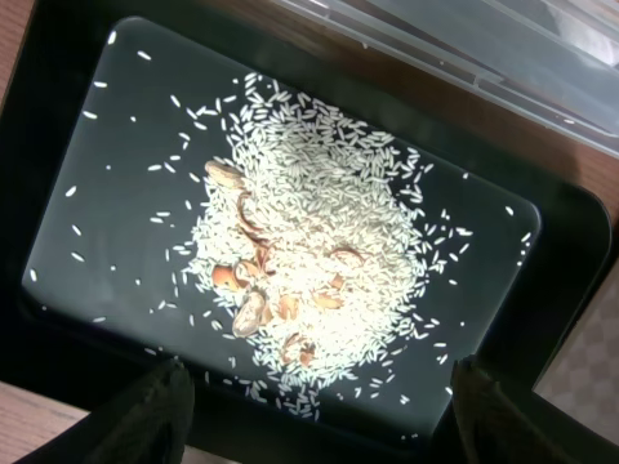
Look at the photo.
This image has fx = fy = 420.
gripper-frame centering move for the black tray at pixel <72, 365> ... left: 12.4 centimetres; down: 8.2 centimetres
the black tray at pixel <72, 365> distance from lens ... 21.2 centimetres
